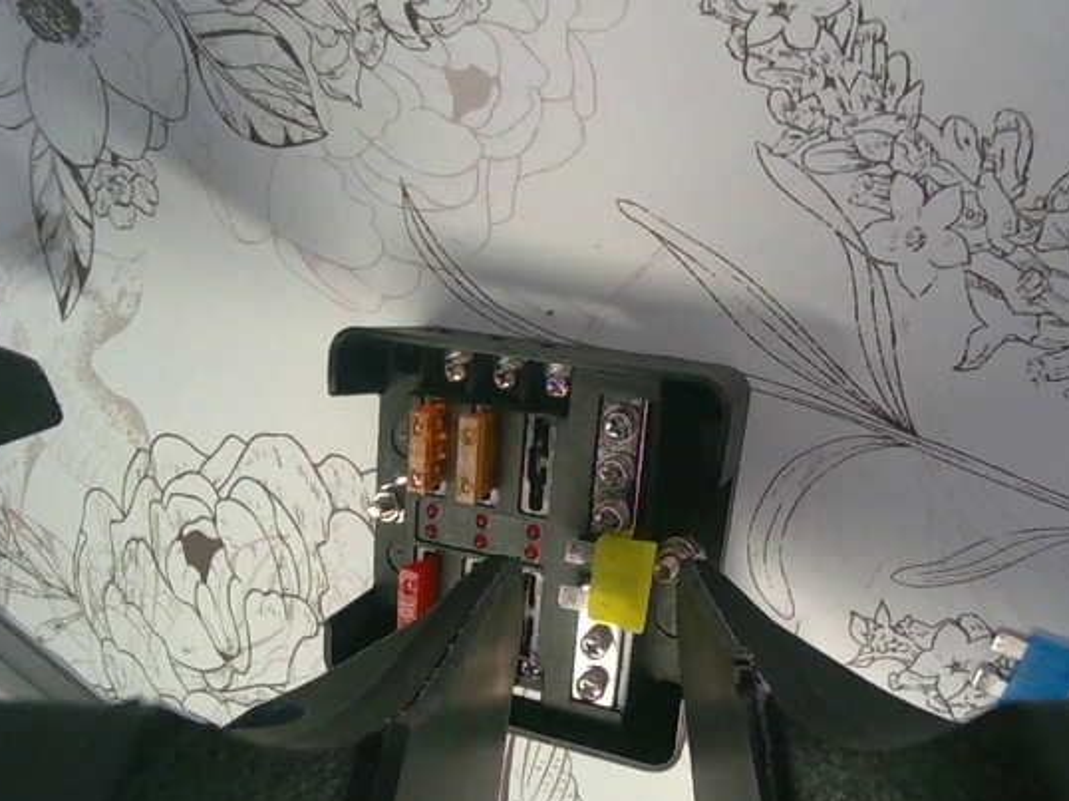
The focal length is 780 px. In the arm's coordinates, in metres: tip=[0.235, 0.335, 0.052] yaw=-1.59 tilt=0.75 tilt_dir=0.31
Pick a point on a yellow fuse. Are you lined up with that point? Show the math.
Yellow fuse: at (624, 561)
Where the gripper would land if lowered straight down: (603, 556)
Offset right in the image ~ 0.004 m
Offset up in the image ~ -0.001 m
Image right, in the arm's axes = (cos(yaw), sin(yaw)) = (cos(-1.59), sin(-1.59)) = (-0.019, -1.000)
Image up, in the arm's axes = (-sin(yaw), cos(yaw)) = (1.000, -0.019)
Move = offset right * image right + offset up * image up = 0.004 * (-0.019, -1.000) + (-0.001) * (1.000, -0.019) = (-0.001, -0.004) m
Goal = tip + move = (0.235, 0.335) + (-0.001, -0.004) = (0.234, 0.331) m
Length of the move = sqrt((-0.001)**2 + (-0.004)**2) = 0.004 m
Lined up (within 0.02 m)? 0.004 < 0.02, so yes
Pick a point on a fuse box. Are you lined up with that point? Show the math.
Fuse box: at (575, 462)
Where the gripper would land if lowered straight down: (603, 556)
Offset right in the image ~ -0.007 m
Offset up in the image ~ 0.019 m
Image right, in the arm's axes = (cos(yaw), sin(yaw)) = (cos(-1.59), sin(-1.59)) = (-0.019, -1.000)
Image up, in the arm's axes = (-sin(yaw), cos(yaw)) = (1.000, -0.019)
Move = offset right * image right + offset up * image up = -0.007 * (-0.019, -1.000) + 0.019 * (1.000, -0.019) = (0.019, 0.007) m
Goal = tip + move = (0.235, 0.335) + (0.019, 0.007) = (0.254, 0.342) m
Length of the move = sqrt(0.019**2 + 0.007**2) = 0.02025 m
Lined up (within 0.02 m)? 0.02025 >= 0.02, so no
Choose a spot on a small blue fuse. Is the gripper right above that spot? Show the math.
Small blue fuse: at (1048, 666)
Where the gripper would land if lowered straight down: (603, 556)
Offset right in the image ~ 0.091 m
Offset up in the image ~ -0.024 m
Image right, in the arm's axes = (cos(yaw), sin(yaw)) = (cos(-1.59), sin(-1.59)) = (-0.019, -1.000)
Image up, in the arm's axes = (-sin(yaw), cos(yaw)) = (1.000, -0.019)
Move = offset right * image right + offset up * image up = 0.091 * (-0.019, -1.000) + (-0.024) * (1.000, -0.019) = (-0.026, -0.091) m
Goal = tip + move = (0.235, 0.335) + (-0.026, -0.091) = (0.209, 0.244) m
Length of the move = sqrt((-0.026)**2 + (-0.091)**2) = 0.095 m
Lined up (within 0.02 m)? 0.095 >= 0.02, so no
